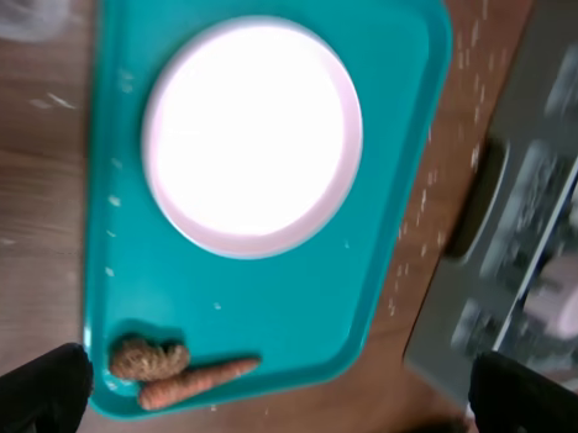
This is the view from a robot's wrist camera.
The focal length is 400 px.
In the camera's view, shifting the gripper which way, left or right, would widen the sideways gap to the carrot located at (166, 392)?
Right.
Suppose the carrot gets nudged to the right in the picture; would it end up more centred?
Yes.
